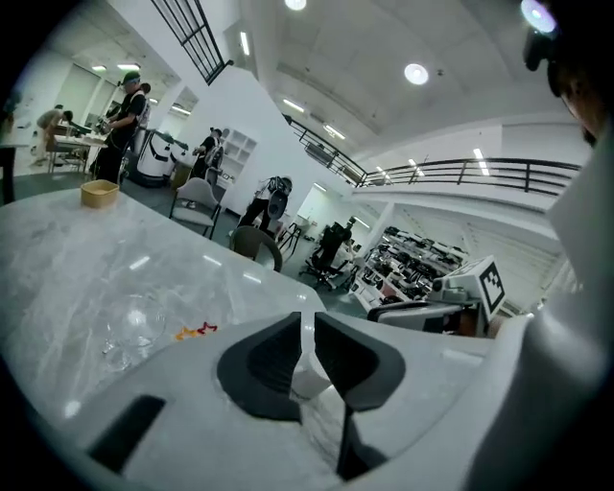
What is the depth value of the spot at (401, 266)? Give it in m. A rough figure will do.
2.50 meters
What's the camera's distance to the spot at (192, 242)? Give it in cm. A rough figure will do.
47 centimeters
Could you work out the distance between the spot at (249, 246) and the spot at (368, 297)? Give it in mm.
3491 millimeters
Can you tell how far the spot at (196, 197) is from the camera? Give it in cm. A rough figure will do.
137 centimeters
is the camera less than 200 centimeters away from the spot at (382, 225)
No
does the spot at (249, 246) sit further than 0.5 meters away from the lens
Yes
